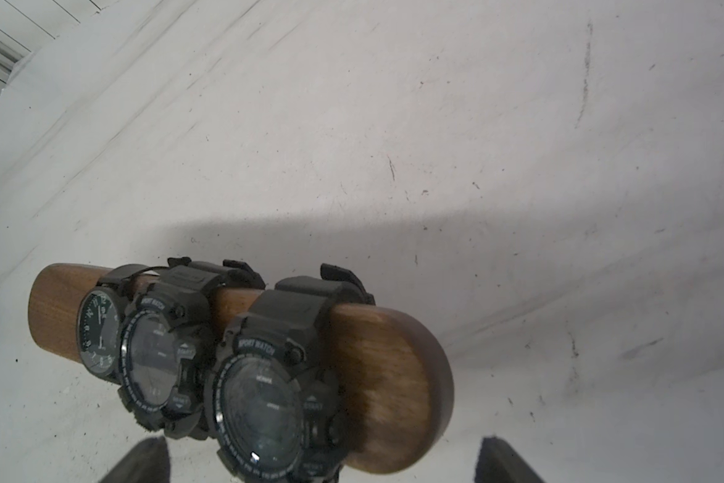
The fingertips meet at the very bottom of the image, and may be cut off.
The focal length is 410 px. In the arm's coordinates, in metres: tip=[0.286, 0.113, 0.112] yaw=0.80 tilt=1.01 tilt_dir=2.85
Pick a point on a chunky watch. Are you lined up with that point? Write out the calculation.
Chunky watch: pixel (105, 301)
Spot straight below the gripper: (382, 452)
Gap right in the picture ≈ -0.110 m
Gap up in the picture ≈ 0.048 m
Picture right, in the arm's axes = (cos(yaw), sin(yaw)) = (cos(0.80), sin(0.80)) = (0.697, 0.717)
Picture up, in the arm's axes = (-sin(yaw), cos(yaw)) = (-0.717, 0.697)
Move = gap right × picture right + gap up × picture up = -0.110 × (0.697, 0.717) + 0.048 × (-0.717, 0.697) = (-0.111, -0.045) m
Goal = tip + move = (0.286, 0.113) + (-0.111, -0.045) = (0.175, 0.068) m
Distance to move = √((-0.111)² + (-0.045)²) = 0.120 m
Lined up (within 0.02 m)? 0.120 ≥ 0.02, so no
